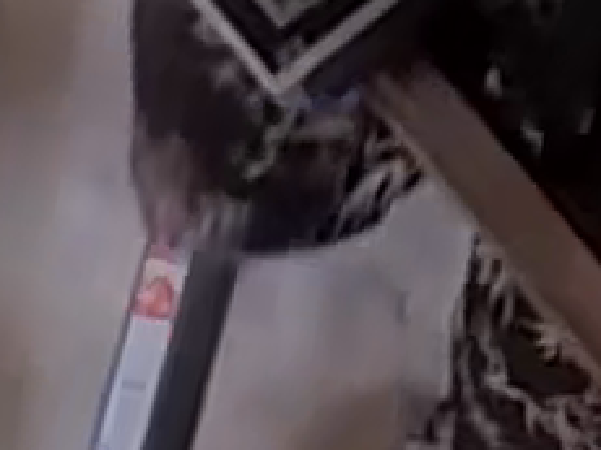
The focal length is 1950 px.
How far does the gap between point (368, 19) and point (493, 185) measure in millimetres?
85

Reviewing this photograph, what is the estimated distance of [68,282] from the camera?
1468mm

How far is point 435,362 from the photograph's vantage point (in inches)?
57.05

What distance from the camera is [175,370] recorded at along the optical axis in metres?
1.342

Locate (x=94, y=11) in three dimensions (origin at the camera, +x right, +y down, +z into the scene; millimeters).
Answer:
(-162, -168, 1529)

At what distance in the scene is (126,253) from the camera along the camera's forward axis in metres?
1.466

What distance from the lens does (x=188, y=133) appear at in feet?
2.836

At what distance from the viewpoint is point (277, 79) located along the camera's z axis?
61.0 cm

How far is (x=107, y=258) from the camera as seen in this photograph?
1469mm

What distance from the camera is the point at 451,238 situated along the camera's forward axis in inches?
57.71

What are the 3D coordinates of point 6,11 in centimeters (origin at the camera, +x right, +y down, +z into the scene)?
(-23.3, -16.9, 153.3)

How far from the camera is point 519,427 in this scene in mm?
860

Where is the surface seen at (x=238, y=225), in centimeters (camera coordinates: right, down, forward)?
(-2.9, 0.0, 90.9)
